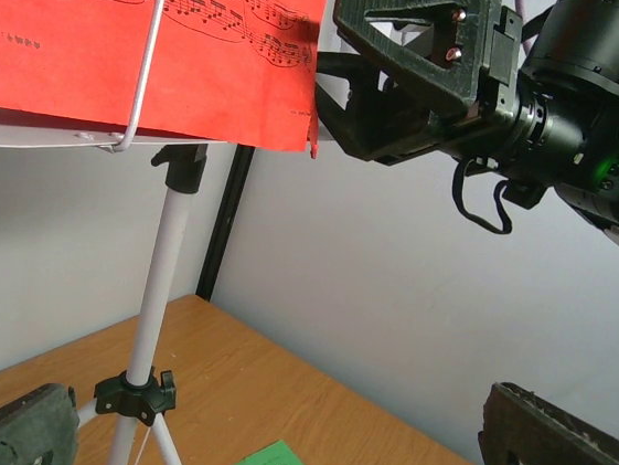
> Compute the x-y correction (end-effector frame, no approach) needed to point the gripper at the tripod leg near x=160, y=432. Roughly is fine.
left: 10 cm and down: 22 cm
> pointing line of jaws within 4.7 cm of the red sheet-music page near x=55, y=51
no
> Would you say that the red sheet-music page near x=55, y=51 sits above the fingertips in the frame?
yes
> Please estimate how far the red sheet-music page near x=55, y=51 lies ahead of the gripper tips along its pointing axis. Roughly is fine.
7 cm
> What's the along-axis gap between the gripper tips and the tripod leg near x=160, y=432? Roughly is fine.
20 cm
